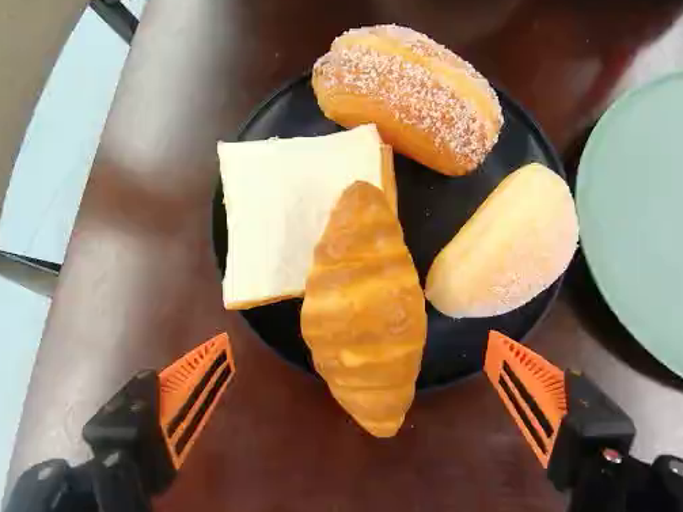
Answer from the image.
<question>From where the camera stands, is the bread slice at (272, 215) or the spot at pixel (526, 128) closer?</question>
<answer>From the camera's viewpoint, the closer of the bread slice at (272, 215) and the spot at pixel (526, 128) is the bread slice at (272, 215).</answer>
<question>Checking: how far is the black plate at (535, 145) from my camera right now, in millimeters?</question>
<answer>The camera sees the black plate at (535, 145) at a depth of 244mm.</answer>
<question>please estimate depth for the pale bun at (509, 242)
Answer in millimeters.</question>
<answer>Measured from the camera, the pale bun at (509, 242) is 182mm away.</answer>
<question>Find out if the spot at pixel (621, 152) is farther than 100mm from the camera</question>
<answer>yep</answer>
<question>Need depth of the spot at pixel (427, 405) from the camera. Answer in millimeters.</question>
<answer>The spot at pixel (427, 405) has a depth from the camera of 214mm.</answer>
